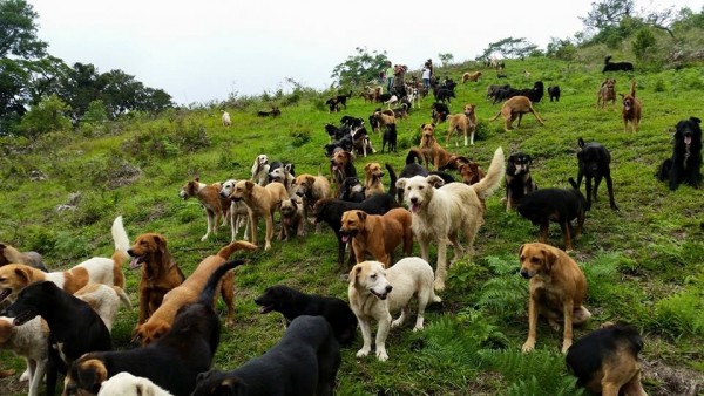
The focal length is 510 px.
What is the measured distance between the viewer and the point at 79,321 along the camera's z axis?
18.2 ft

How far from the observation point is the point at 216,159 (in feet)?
66.1

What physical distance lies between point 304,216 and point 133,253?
4378 millimetres

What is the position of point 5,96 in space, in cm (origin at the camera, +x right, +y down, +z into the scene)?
(-3383, -990, 4959)

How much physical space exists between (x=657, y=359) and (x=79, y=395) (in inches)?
220

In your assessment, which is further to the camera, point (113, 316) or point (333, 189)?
point (333, 189)

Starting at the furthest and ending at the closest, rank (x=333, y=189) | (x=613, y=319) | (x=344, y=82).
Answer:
(x=344, y=82), (x=333, y=189), (x=613, y=319)

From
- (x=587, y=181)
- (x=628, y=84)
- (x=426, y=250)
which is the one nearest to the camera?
(x=426, y=250)

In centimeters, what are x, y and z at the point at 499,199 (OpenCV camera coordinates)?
(330, 4, 1140)

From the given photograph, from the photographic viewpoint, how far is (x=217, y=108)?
108 feet

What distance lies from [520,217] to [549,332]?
407 centimetres

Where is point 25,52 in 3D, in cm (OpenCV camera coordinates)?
(-3715, -1661, 5778)

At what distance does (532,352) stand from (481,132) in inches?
546

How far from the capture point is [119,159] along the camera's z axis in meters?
21.8

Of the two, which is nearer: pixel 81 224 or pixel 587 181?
pixel 587 181

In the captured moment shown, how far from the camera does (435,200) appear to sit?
26.1ft

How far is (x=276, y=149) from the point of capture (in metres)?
21.0

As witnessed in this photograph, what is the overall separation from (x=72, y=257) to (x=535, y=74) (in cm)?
2965

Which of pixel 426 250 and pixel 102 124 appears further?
pixel 102 124

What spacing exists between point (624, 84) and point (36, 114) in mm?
35505

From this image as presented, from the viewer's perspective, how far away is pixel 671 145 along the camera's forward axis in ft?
43.2

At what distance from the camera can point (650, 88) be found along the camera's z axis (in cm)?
2312

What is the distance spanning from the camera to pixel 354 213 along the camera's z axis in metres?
7.71
